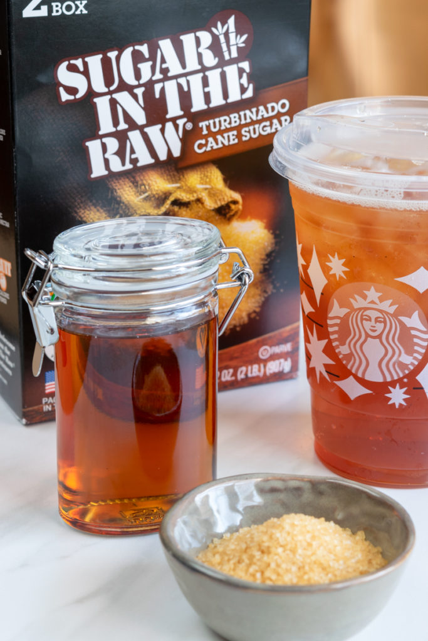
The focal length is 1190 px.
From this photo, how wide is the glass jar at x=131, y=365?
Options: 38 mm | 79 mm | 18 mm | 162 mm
79 mm
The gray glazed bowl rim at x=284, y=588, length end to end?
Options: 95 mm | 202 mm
95 mm
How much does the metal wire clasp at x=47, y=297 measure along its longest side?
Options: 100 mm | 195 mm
100 mm
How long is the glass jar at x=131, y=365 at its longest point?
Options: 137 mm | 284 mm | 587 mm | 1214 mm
137 mm
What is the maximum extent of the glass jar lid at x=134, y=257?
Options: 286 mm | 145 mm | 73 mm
73 mm
